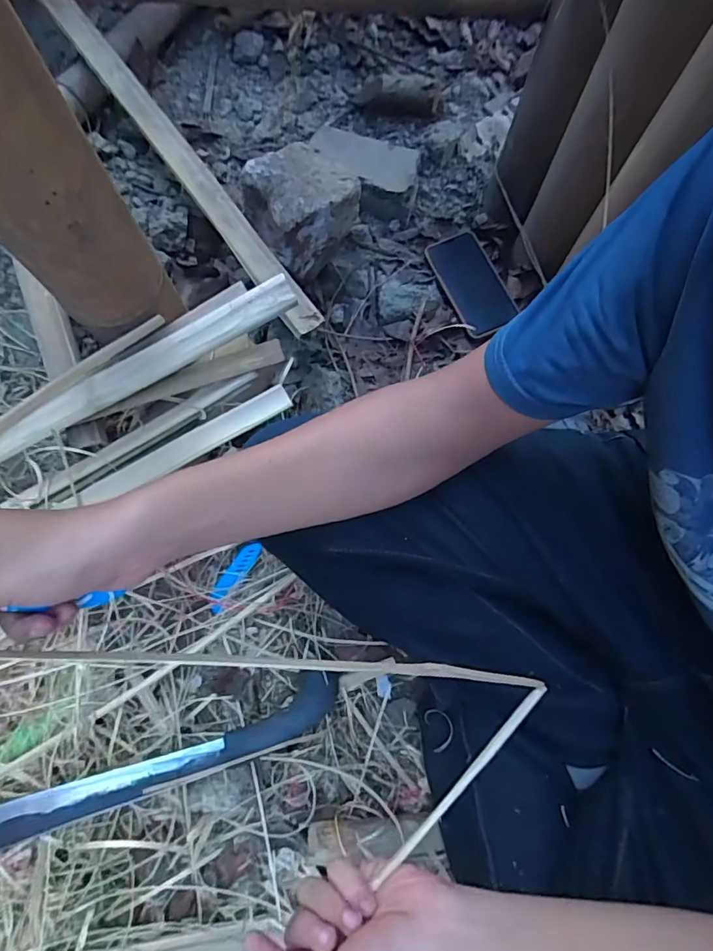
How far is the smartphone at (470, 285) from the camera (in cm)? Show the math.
Edges: (442, 240), (495, 332)
Physical span parallel to the image plane ≈ 14.8 cm
Span in the image = √((495 − 442)² + (332 − 240)²) = 106 px
Focal length ≈ 500 px
Depth = focal length × physical span ÷ span in the image = 500 × 14.8 ÷ 106 = 69.8 cm
